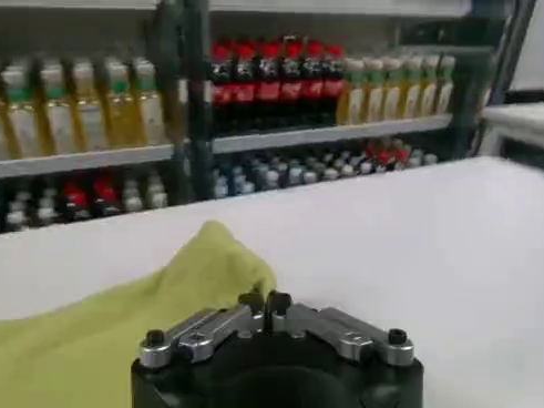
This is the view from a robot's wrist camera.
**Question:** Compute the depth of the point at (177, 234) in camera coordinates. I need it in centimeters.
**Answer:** about 42.9 centimeters

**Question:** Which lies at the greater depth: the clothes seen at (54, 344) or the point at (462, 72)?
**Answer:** the point at (462, 72)

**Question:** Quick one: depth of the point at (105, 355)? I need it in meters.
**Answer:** about 0.268 meters

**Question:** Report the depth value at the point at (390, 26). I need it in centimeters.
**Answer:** about 149.4 centimeters

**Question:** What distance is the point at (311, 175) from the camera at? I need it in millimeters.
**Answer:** about 1179 millimeters

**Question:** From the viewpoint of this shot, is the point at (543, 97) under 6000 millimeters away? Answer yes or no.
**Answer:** yes

